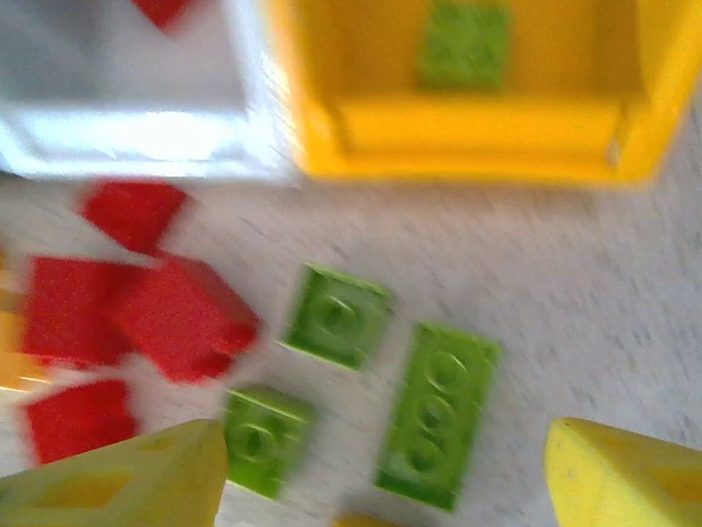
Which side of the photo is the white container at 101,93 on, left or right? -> left
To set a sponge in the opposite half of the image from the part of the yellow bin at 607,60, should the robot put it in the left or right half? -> left
